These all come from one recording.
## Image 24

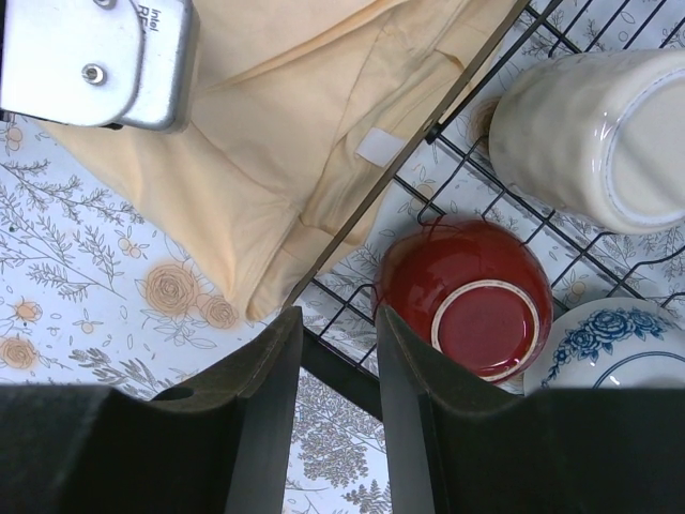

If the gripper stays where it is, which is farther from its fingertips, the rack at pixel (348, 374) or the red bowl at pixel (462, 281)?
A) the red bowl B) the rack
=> B
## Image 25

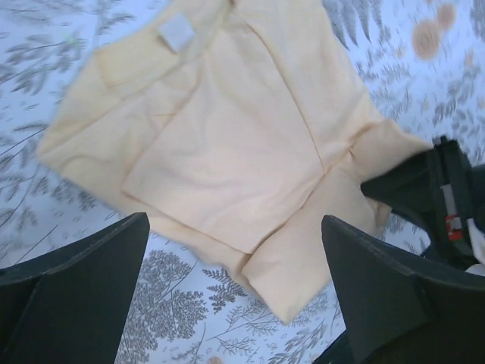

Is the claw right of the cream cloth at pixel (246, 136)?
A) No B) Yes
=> A
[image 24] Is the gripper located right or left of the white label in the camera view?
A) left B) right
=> A
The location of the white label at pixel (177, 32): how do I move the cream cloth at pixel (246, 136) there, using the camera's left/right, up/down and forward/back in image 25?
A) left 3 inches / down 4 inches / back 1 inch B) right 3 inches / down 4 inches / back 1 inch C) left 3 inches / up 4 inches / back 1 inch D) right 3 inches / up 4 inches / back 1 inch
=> C
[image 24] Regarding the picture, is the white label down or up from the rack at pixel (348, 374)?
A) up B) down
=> A
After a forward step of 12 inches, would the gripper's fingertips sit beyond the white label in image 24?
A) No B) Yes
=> B
